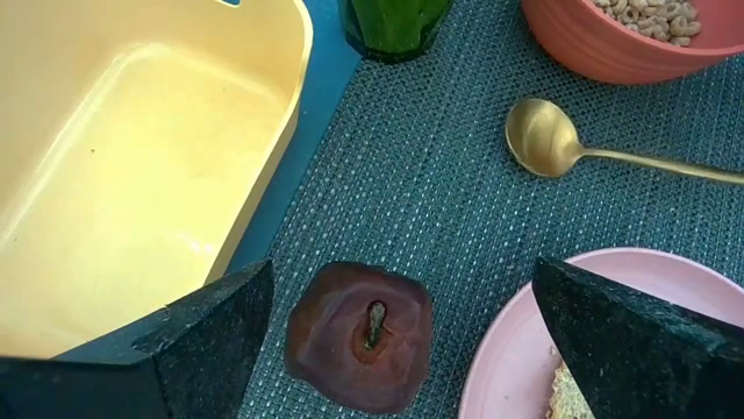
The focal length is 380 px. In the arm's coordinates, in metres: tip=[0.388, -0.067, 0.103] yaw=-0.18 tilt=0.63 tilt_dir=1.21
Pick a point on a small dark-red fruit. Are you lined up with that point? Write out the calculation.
Small dark-red fruit: pixel (362, 335)
Where the gripper would land if lowered straight down: (389, 287)
Gap right in the image ~ -0.010 m
Gap up in the image ~ -0.018 m
Image right, in the arm's axes = (cos(yaw), sin(yaw)) = (cos(-0.18), sin(-0.18)) = (0.984, -0.179)
Image up, in the arm's axes = (-sin(yaw), cos(yaw)) = (0.179, 0.984)
Move = gap right * image right + gap up * image up = -0.010 * (0.984, -0.179) + (-0.018) * (0.179, 0.984) = (-0.013, -0.016) m
New position = tip + move = (0.388, -0.067) + (-0.013, -0.016) = (0.375, -0.083) m
Length of the move = sqrt((-0.013)**2 + (-0.016)**2) = 0.021 m
Lined up (within 0.02 m)? 0.021 >= 0.02, so no
